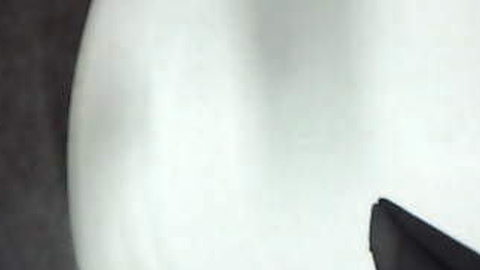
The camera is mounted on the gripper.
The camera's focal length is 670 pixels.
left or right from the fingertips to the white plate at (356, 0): right
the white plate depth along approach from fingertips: 2.1 in
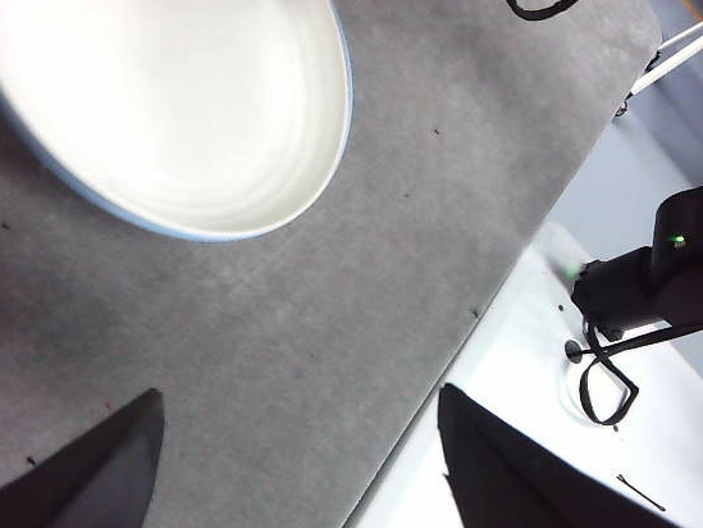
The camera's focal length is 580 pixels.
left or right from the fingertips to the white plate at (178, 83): left
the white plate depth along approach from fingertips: 9.2 in
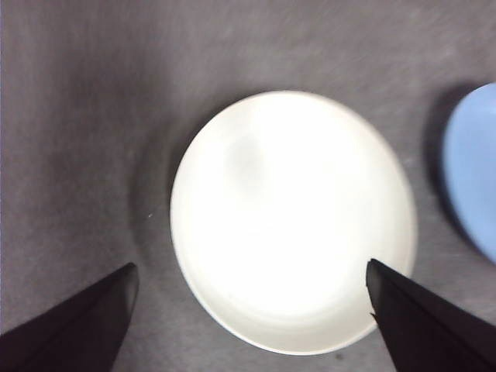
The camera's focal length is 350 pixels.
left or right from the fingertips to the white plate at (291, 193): right
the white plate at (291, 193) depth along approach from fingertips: 6.9 in
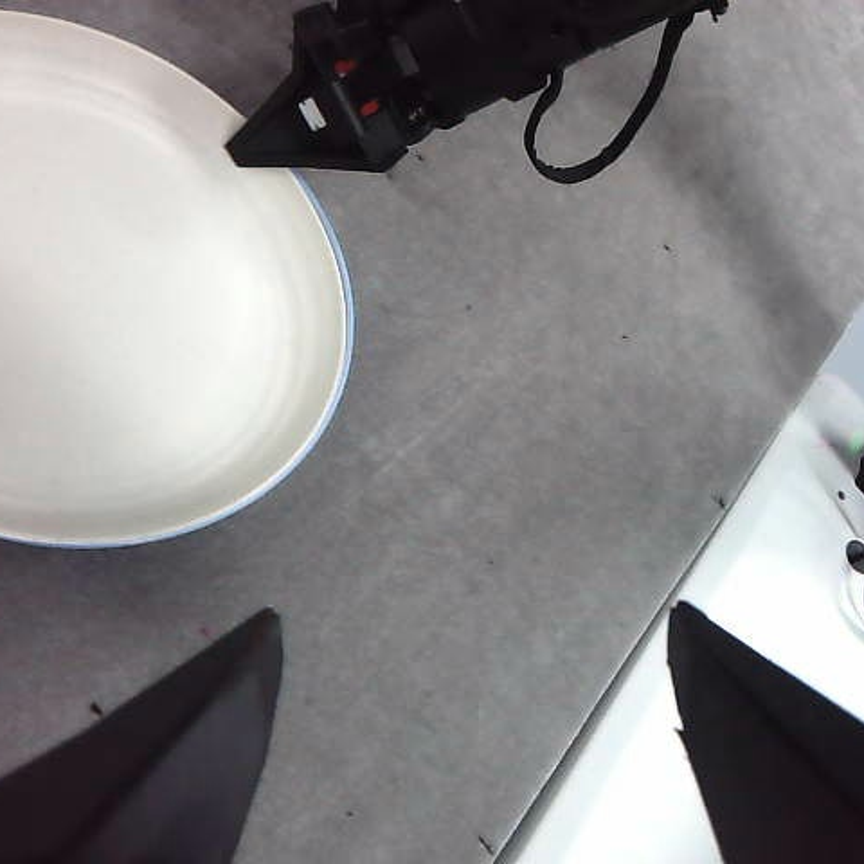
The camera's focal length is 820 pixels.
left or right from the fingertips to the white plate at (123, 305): left
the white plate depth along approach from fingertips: 7.8 in
